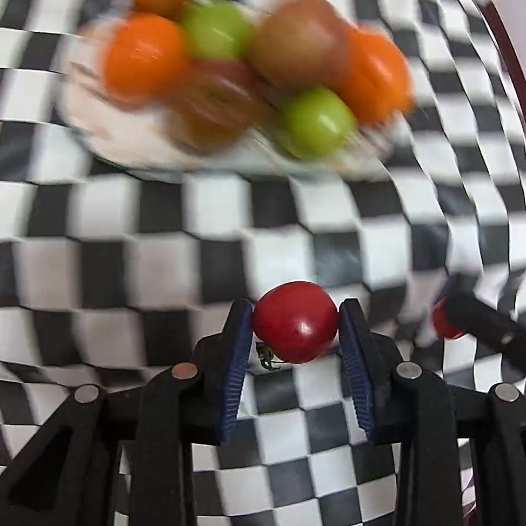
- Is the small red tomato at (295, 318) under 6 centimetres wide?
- yes
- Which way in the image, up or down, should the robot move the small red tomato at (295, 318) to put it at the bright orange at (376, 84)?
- up
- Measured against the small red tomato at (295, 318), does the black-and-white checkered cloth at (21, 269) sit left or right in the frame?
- left
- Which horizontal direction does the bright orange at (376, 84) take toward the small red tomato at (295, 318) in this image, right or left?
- left
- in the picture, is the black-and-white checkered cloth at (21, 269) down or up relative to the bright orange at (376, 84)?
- down
